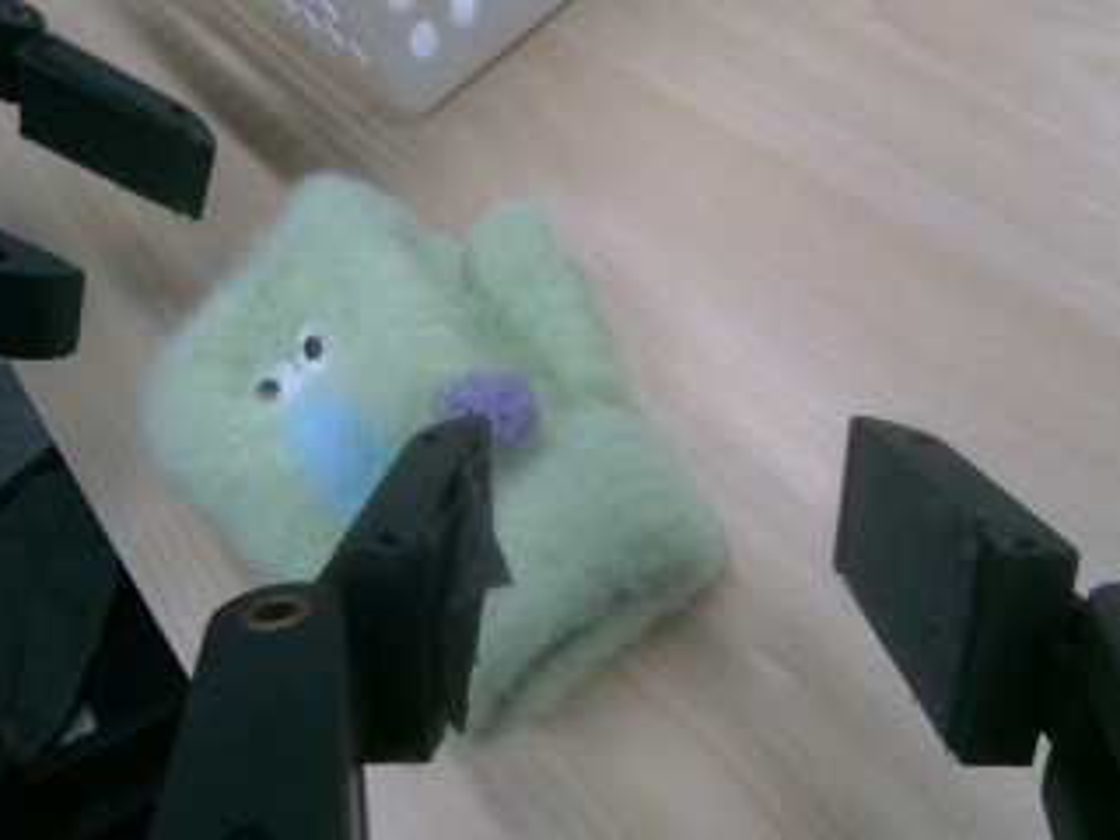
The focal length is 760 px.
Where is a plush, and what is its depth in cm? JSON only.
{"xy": [379, 327], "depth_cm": 14.2}
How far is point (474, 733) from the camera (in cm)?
15.1
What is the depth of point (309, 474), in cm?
13.0
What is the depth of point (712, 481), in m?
0.161
